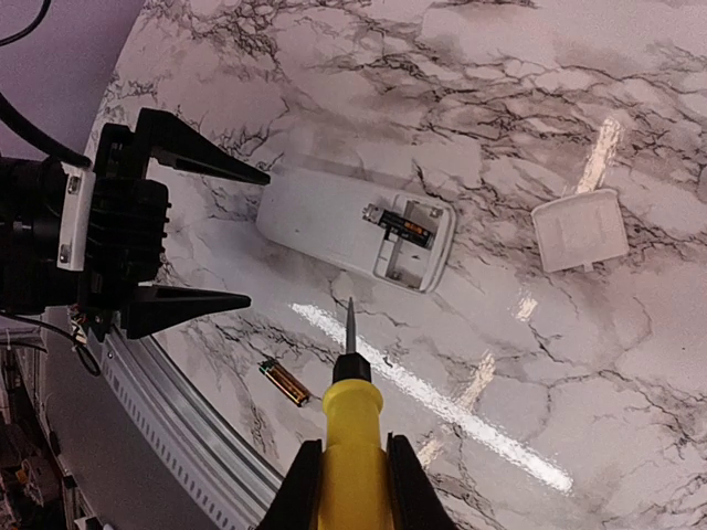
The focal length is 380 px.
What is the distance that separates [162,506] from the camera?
0.362 metres

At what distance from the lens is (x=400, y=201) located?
0.211 meters

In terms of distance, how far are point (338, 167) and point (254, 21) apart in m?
0.186

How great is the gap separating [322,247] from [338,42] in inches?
6.15

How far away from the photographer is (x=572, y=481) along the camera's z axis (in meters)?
0.166

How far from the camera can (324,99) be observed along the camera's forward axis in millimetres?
256

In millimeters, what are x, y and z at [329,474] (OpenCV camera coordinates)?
(-3, 49, 79)

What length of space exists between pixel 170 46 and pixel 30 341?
0.625 m

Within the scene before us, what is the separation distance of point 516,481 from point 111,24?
2.490 ft

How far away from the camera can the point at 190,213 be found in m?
0.328

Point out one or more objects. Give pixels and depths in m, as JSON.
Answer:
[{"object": "yellow-handled screwdriver", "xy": [351, 410], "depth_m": 0.099}]

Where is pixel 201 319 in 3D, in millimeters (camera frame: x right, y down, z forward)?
(-126, 50, 316)

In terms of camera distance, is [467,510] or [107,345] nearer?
[467,510]

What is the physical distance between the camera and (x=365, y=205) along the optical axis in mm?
218

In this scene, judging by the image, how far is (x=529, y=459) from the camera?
0.181 metres

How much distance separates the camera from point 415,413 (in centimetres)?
21.8

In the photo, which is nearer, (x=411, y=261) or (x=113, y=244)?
(x=113, y=244)

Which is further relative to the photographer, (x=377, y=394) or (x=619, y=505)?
(x=619, y=505)
